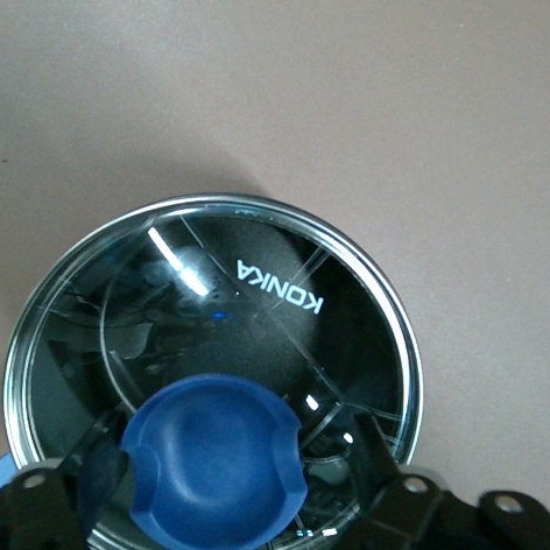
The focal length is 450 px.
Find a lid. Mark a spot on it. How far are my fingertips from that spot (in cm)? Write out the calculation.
Where the fingertips would meet: pixel (238, 446), depth ≈ 16.4 cm
Lid: pixel (233, 284), depth ≈ 21.5 cm
Forward = object depth - fingertip depth = 21.5 - 16.4 = 5.1 cm
Right of the fingertips ≈ -0.5 cm
Down from the fingertips ≈ -5.8 cm
Total distance = sqrt(forward^2 + right^2 + down^2) = sqrt(5.1^2 + (-0.5)^2 + (-5.8)^2) = 7.7 cm
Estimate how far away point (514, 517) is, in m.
0.096
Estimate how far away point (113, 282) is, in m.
0.191
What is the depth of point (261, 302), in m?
0.218
